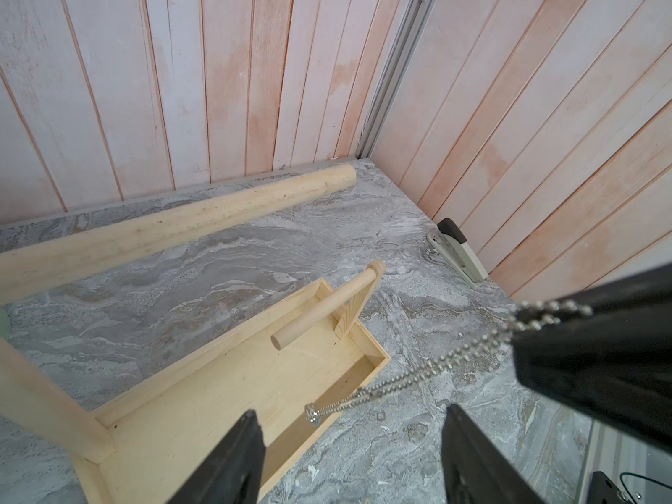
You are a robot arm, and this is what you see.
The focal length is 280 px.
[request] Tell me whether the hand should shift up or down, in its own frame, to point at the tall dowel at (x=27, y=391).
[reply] down
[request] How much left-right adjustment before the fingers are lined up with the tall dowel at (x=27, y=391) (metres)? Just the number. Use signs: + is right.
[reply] -0.164
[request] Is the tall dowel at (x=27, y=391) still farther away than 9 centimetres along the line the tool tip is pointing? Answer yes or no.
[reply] no
